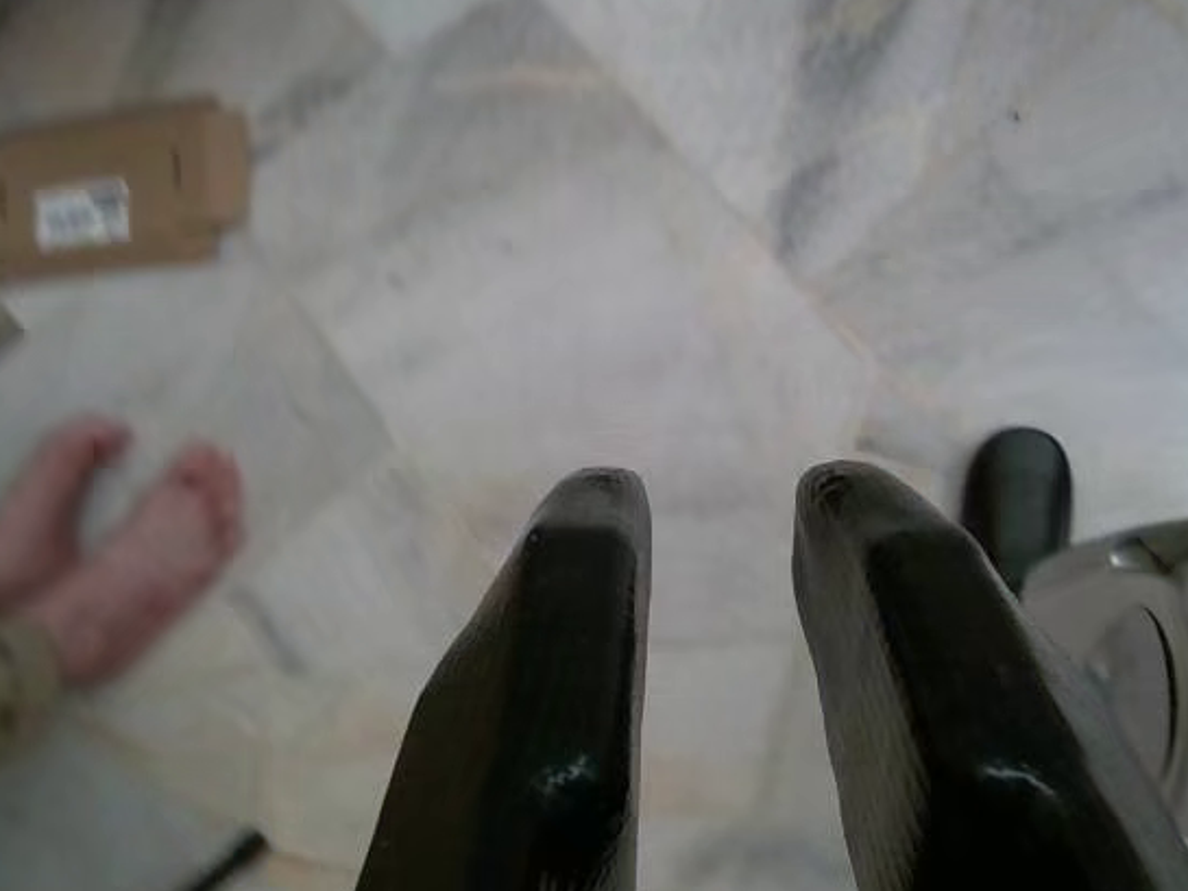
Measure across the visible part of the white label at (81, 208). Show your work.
True size ≈ 6.1 cm
Edge pixels: (79, 184), (85, 247)
Apparent size = √((85 − 79)² + (247 − 184)²) = 63 px
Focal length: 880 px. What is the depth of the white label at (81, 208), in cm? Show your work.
Distance = focal length × true size / apparent size = 880 × 6.1 / 63 = 85.2 cm
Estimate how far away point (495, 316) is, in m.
0.708
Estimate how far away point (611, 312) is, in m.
0.684
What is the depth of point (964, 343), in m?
0.622
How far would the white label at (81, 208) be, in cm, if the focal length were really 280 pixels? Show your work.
Distance = focal length × true size / apparent size = 280 × 6.1 / 63 = 27.1 cm
